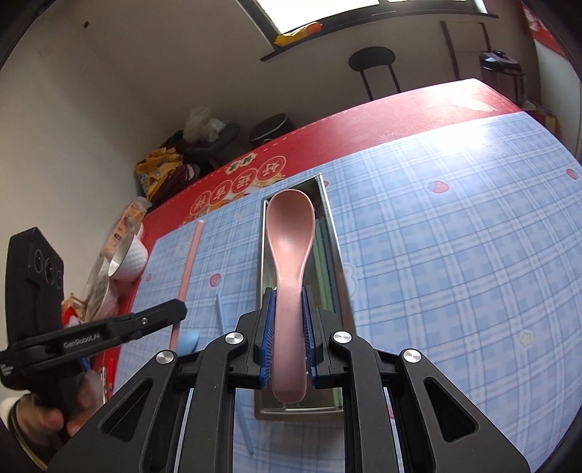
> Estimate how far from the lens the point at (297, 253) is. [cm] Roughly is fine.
14 cm from the camera.
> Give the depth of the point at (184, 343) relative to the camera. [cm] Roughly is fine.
It's roughly 29 cm from the lens.
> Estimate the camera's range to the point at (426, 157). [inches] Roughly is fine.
Somewhere near 10 in.
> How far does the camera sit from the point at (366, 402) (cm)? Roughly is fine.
Its depth is about 5 cm.
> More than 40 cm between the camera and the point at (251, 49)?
yes
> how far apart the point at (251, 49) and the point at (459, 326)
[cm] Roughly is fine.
Around 129 cm, point to point.
